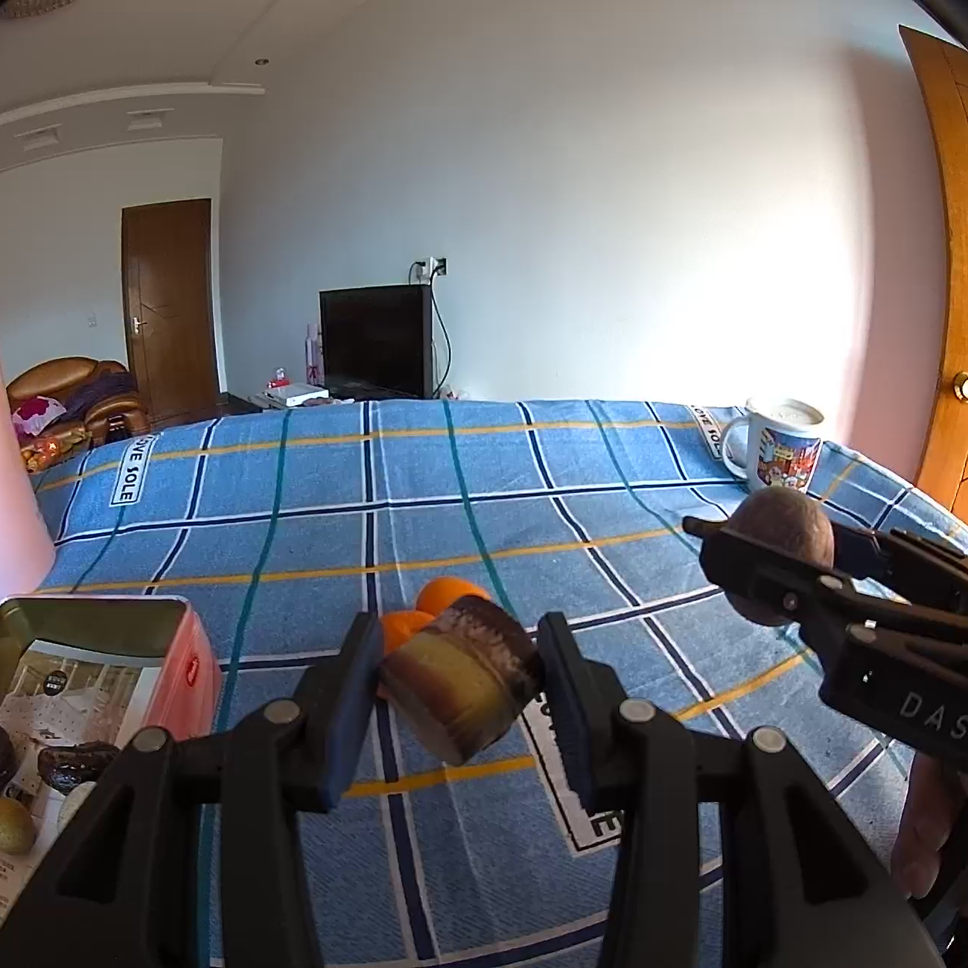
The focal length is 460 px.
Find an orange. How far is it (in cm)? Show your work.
Pixel: (441, 590)
Endpoints: (416, 603), (474, 584)
Size in the image = √((474 - 416)² + (603 - 584)²) = 61 px
True size ≈ 3.1 cm
Depth = focal length · true size / size in the image = 460 · 3.1 / 61 = 23.4 cm
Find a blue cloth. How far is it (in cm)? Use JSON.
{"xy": [300, 519], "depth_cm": 34.2}
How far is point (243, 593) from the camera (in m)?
0.263
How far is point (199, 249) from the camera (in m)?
3.261
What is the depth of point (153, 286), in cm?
308.1
